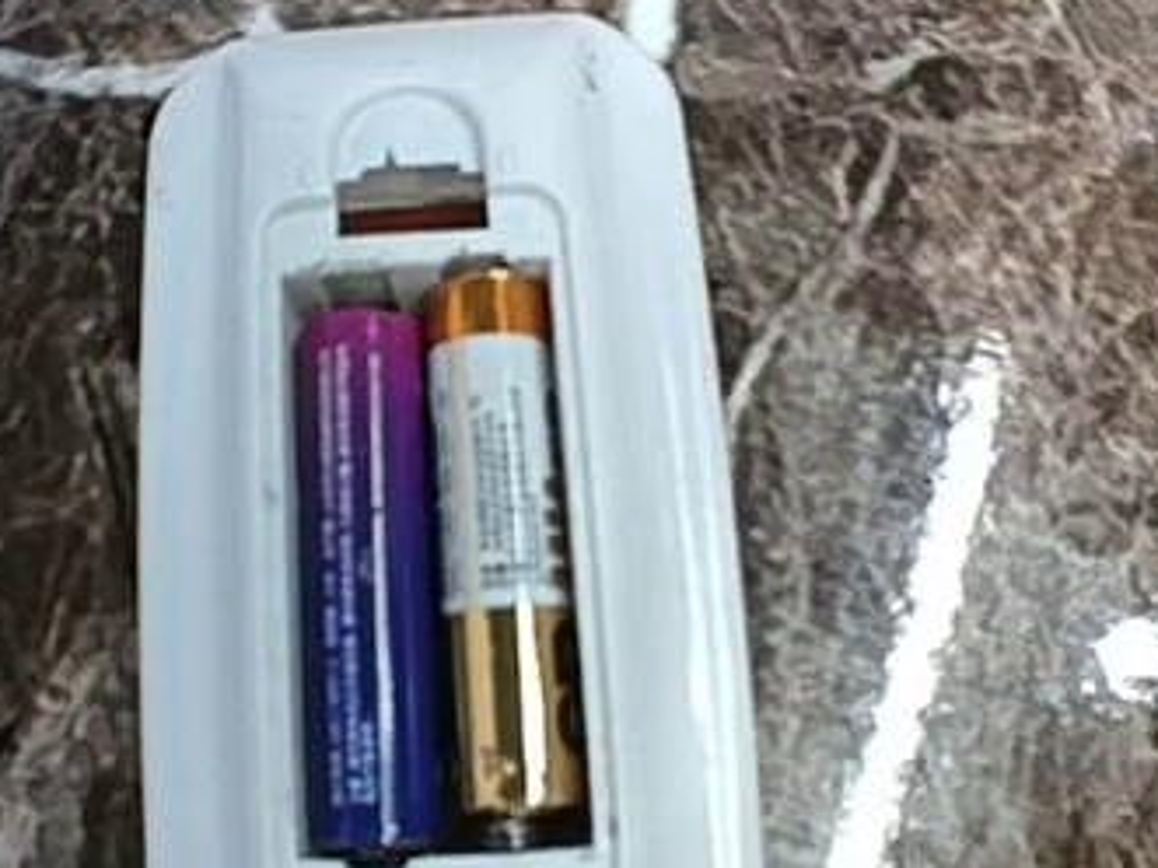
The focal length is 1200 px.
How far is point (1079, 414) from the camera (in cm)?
11.2
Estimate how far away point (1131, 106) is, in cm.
12.3
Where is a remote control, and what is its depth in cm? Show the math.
Pixel: (222, 460)
Opposite edges: (141, 669), (742, 633)
Size in the image = √((742 − 141)² + (669 − 633)²) = 602 px
Actual size ≈ 4.7 cm
Depth = focal length × actual size ÷ size in the image = 1200 × 4.7 ÷ 602 = 9.4 cm
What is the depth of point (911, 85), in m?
0.123
